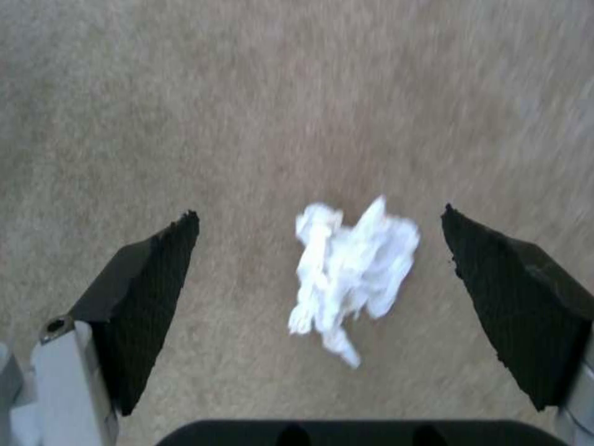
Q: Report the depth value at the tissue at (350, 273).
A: 21.1 cm
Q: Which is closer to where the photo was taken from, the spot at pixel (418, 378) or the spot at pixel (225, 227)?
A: the spot at pixel (418, 378)
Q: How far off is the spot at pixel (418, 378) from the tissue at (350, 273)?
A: 7.4 cm
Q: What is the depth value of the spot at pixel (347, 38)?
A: 24.6 cm
